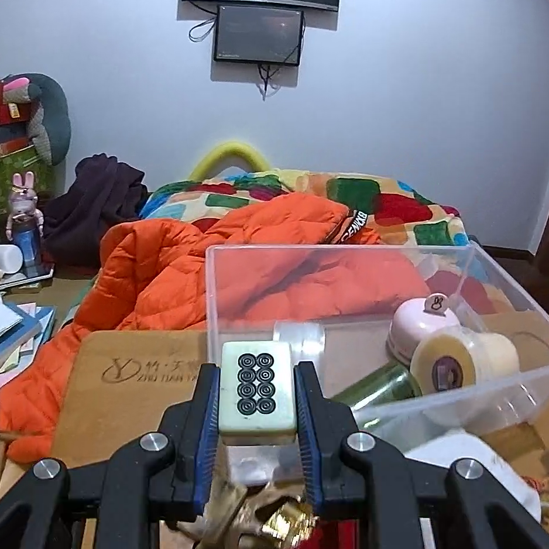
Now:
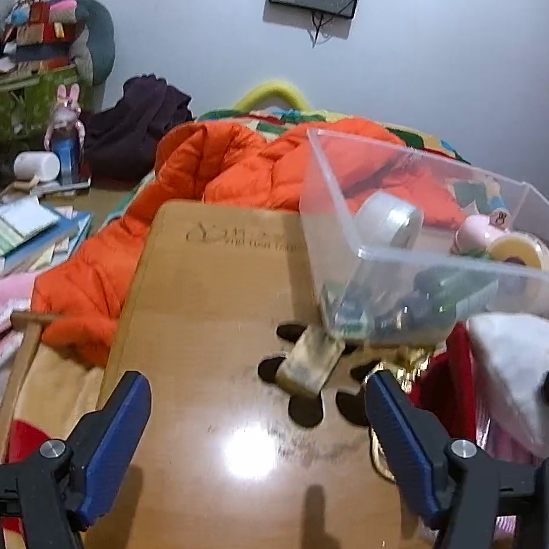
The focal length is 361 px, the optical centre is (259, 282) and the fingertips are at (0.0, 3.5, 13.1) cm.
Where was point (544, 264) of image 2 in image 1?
[477, 362]
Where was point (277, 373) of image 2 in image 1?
[177, 525]
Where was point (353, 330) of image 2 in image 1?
[251, 480]
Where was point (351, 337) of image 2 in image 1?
[251, 483]
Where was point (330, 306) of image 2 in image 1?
[229, 456]
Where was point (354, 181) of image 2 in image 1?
[263, 289]
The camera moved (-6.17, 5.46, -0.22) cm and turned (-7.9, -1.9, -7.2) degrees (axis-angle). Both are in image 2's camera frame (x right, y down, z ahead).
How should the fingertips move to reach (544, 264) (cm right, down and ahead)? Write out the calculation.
Same point in image 1: (477, 362)
Lens distortion: too large to triangulate
Estimated depth ≈ 19.3 cm
Right of the camera ≈ 19.8 cm
Down from the camera ≈ -1.3 cm
Offset = (right, down, depth) - fingertips = (19.8, -1.3, 19.3) - (0.0, 3.5, 13.1) = (19.8, -4.8, 6.2) cm
Would the fingertips close on that exact spot? no
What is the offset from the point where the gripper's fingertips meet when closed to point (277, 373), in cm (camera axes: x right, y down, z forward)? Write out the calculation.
Same point in image 1: (177, 525)
Lens distortion: too large to triangulate
Estimated depth ≈ 17.9 cm
Right of the camera = (x - centre x) * depth / focal length = (277 - 259) * 17.9 / 361 = 0.9 cm
Down from the camera = (y - centre y) * depth / focal length = (373 - 282) * 17.9 / 361 = 4.5 cm
Offset = (right, down, depth) - fingertips = (0.9, 4.5, 17.9) - (0.0, 3.5, 13.1) = (0.9, 1.0, 4.8) cm
Would the fingertips close on that exact spot? no
